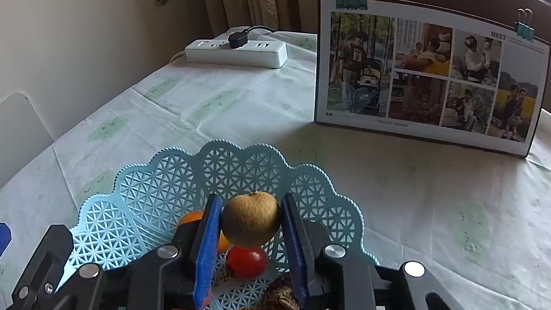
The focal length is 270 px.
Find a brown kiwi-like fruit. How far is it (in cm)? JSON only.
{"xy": [249, 221], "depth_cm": 10.9}
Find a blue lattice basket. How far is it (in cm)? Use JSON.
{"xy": [120, 225], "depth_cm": 19.3}
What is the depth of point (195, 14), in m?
0.775
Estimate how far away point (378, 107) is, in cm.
26.1
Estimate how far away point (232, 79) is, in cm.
40.1
